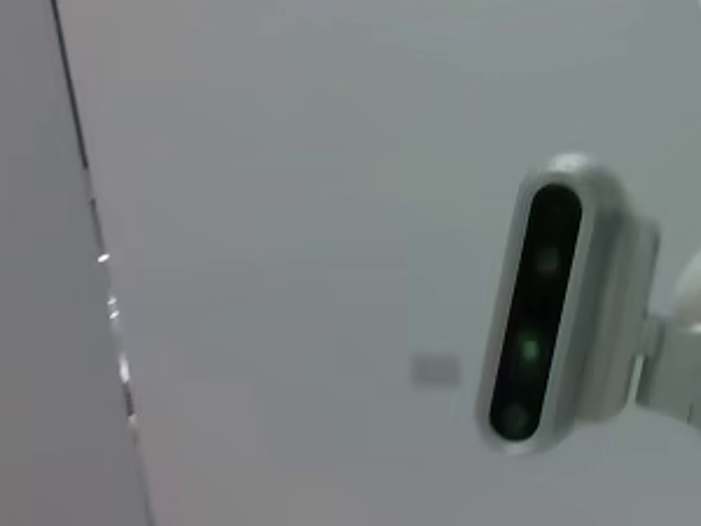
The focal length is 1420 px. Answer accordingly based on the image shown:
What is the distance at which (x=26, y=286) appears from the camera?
2.763 feet

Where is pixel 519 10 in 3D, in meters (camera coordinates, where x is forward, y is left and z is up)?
(0.848, -0.102, 0.152)

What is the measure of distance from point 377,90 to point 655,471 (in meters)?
0.28

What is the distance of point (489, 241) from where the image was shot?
0.85 m

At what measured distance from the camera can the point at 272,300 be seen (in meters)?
0.89

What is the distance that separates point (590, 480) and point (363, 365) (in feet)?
0.50

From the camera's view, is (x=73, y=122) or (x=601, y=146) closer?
(x=601, y=146)

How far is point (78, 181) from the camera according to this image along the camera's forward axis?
92.2 cm

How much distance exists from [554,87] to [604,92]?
0.03 metres

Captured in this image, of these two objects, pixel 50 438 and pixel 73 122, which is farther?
pixel 73 122

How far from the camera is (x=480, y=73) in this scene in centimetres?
85.4

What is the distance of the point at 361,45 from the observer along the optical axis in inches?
34.58

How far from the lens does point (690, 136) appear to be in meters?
0.81

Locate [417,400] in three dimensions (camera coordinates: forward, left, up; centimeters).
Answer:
(85.8, -4.0, -8.3)

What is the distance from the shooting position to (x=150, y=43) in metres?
0.92

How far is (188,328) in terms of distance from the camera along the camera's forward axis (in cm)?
90.3

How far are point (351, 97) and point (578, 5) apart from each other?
0.15 m

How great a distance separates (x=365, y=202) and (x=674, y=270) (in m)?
0.19

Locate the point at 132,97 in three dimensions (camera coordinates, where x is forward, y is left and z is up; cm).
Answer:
(92.3, 13.9, 10.7)
